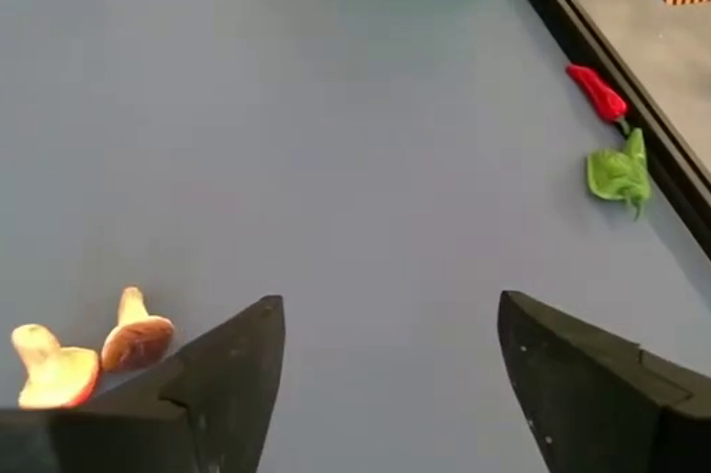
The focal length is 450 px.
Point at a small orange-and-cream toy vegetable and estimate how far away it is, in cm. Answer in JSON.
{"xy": [61, 366], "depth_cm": 16.3}
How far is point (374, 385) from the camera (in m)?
0.198
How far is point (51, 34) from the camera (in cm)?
25.0
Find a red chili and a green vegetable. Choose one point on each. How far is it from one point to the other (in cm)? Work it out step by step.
Red chili: at (610, 104), depth ≈ 29.9 cm
Green vegetable: at (618, 181), depth ≈ 26.0 cm
Gap across the image ≈ 6.0 cm
Depth gap = 29.9 − 26.0 = 3.9 cm
Total distance = √(gap across the image² + depth gap²) = √(6.0² + 3.9²) = 7.2 cm
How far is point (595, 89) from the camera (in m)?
0.308
